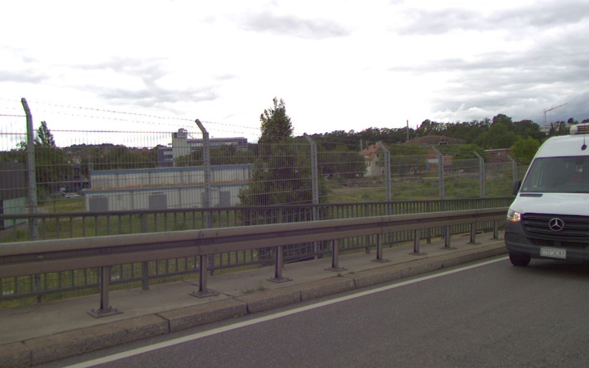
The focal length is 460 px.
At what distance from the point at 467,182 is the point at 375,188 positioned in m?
4.44

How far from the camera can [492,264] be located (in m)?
9.24

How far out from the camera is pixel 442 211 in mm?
10068

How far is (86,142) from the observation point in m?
5.39

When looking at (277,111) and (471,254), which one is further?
(277,111)

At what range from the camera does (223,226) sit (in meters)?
6.53

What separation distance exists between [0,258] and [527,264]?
117ft

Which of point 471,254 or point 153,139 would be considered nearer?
point 153,139

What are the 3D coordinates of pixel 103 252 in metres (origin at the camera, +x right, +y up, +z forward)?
(-11.26, -3.87, 25.97)

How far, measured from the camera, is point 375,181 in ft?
33.0

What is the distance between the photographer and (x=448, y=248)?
10055mm

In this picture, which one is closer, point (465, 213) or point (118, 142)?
point (118, 142)

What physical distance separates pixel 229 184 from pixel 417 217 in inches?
166

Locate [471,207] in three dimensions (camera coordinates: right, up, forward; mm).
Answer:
(4012, -524, 11145)

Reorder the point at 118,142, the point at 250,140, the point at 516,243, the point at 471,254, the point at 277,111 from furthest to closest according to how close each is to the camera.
the point at 277,111 > the point at 471,254 > the point at 516,243 > the point at 250,140 > the point at 118,142

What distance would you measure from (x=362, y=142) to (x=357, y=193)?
103 cm

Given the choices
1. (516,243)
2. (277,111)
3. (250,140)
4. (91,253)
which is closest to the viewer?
(250,140)

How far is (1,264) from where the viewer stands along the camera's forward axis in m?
29.3

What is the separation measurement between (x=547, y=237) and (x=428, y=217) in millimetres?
2038

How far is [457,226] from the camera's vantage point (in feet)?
40.9

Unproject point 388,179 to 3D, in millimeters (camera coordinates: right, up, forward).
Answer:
(2036, 99, 10526)

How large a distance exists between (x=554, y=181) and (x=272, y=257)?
6.35m

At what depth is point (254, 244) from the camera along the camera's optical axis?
20.1ft
